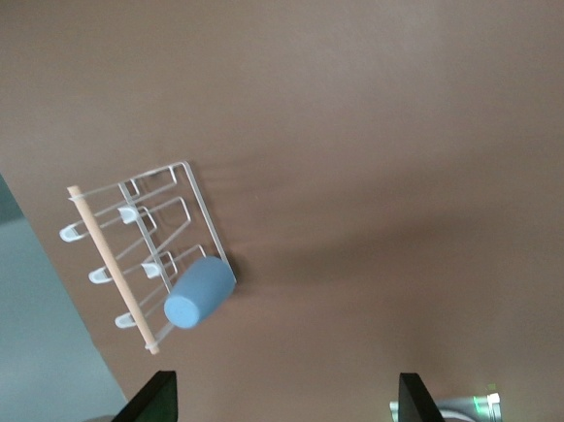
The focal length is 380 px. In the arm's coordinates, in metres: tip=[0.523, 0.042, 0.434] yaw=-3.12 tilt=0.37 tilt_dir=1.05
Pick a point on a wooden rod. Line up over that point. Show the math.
Wooden rod: at (110, 264)
Spot straight below the gripper: (361, 166)
Error right in the picture ≈ -0.315 m
Error up in the picture ≈ -0.099 m
Picture right, in the arm's axes = (cos(yaw), sin(yaw)) = (cos(-3.12), sin(-3.12)) = (-1.000, -0.022)
Picture up, in the arm's axes = (-sin(yaw), cos(yaw)) = (0.022, -1.000)
Move = error right * picture right + error up * picture up = -0.315 * (-1.000, -0.022) + (-0.099) * (0.022, -1.000) = (0.313, 0.106) m
Goal = tip + move = (0.523, 0.042) + (0.313, 0.106) = (0.836, 0.148) m
Distance to move = sqrt(0.313^2 + 0.106^2) = 0.330 m
Lined up before moving (within 0.02 m)? 0.330 >= 0.02, so no
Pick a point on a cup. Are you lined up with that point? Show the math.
Cup: at (198, 294)
Spot straight below the gripper: (361, 166)
Error right in the picture ≈ -0.216 m
Error up in the picture ≈ -0.158 m
Picture right, in the arm's axes = (cos(yaw), sin(yaw)) = (cos(-3.12), sin(-3.12)) = (-1.000, -0.022)
Picture up, in the arm's axes = (-sin(yaw), cos(yaw)) = (0.022, -1.000)
Move = error right * picture right + error up * picture up = -0.216 * (-1.000, -0.022) + (-0.158) * (0.022, -1.000) = (0.213, 0.163) m
Goal = tip + move = (0.523, 0.042) + (0.213, 0.163) = (0.736, 0.205) m
Distance to move = sqrt(0.213^2 + 0.163^2) = 0.268 m
Lined up (within 0.02 m)? 0.268 >= 0.02, so no
